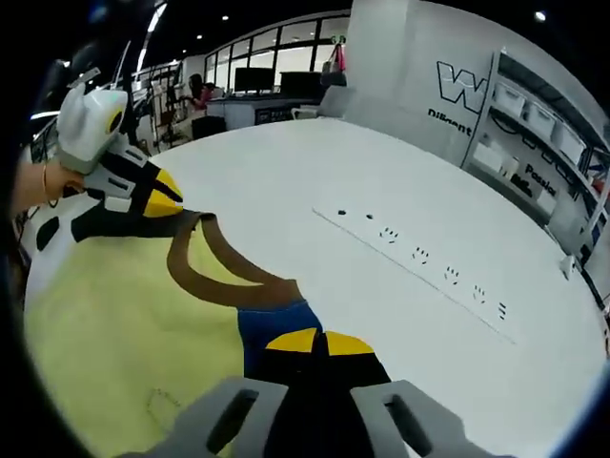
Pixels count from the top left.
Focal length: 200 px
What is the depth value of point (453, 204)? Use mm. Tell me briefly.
307 millimetres or so.

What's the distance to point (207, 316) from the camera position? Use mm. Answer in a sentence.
Its depth is about 114 millimetres.

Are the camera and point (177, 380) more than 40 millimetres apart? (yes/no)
yes

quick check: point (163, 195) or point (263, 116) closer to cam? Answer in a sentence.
The nearer one is point (163, 195).

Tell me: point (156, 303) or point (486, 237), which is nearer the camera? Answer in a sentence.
Point (156, 303) is closer to the camera.

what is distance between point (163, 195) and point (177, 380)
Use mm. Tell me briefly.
185 millimetres or so.

